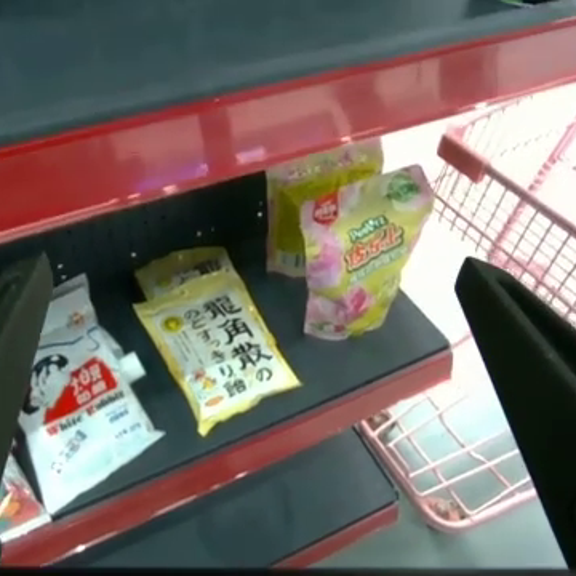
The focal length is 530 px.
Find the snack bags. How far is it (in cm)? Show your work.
Location: (216, 360)
Opposite edges: (169, 370), (263, 320)
Span in pixels = sqrt((263 - 169)^2 + (370 - 320)^2) = 106 px
Real span ≈ 13.1 cm
Depth = focal length * real span / span in pixels = 530 * 13.1 / 106 = 65.5 cm
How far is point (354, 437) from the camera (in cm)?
99.1
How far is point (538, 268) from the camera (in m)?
0.574
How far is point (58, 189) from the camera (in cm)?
24.1
